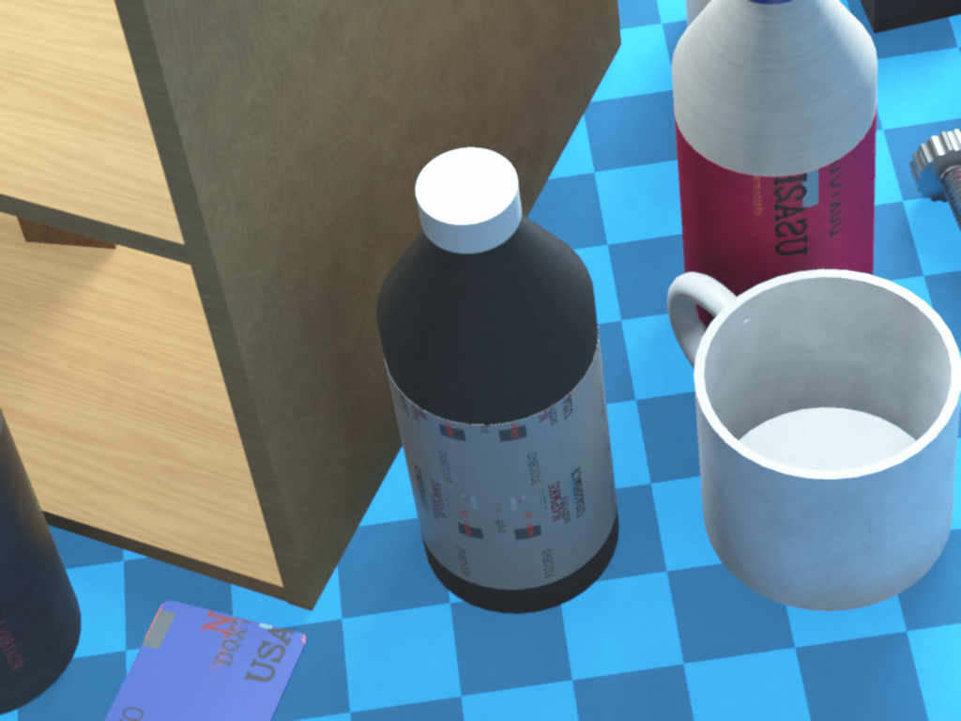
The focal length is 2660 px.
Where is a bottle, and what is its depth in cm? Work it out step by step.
Pixel: (499, 393)
Endpoints: (392, 392), (601, 368)
Span in the image = sqrt((601 - 392)^2 + (392 - 368)^2) = 210 px
True span ≈ 6.6 cm
Depth = focal length * true span / span in the image = 2660 * 6.6 / 210 = 83.6 cm
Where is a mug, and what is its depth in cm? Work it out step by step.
Pixel: (826, 409)
Endpoints: (812, 270), (819, 609)
Span in the image = sqrt((819 - 812)^2 + (609 - 270)^2) = 339 px
True span ≈ 11.2 cm
Depth = focal length * true span / span in the image = 2660 * 11.2 / 339 = 87.9 cm
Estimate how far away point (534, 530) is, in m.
0.859
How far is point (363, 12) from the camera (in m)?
0.813
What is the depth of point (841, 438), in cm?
92.2
